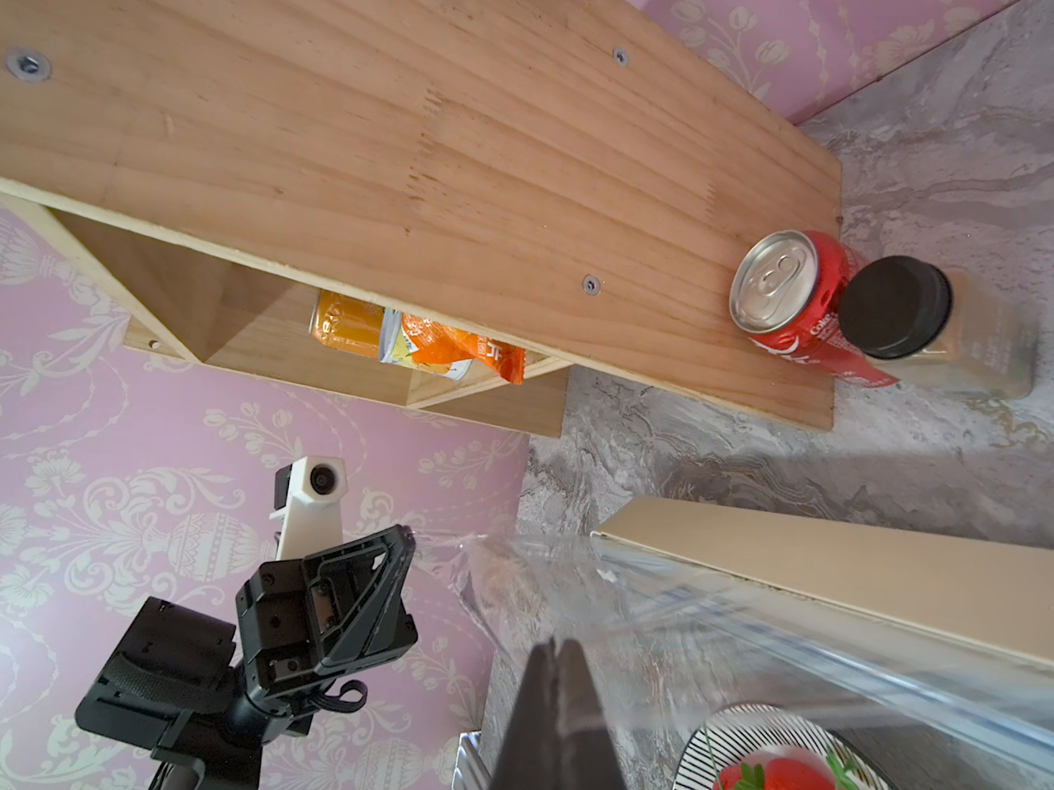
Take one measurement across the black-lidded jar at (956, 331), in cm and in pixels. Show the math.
Real span ≈ 10.4 cm
Opposite edges: (840, 301), (1034, 352)
Apparent span = √((1034 - 840)² + (352 - 301)²) = 201 px
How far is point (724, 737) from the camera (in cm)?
33.3
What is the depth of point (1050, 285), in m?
0.252
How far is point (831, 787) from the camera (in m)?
0.272
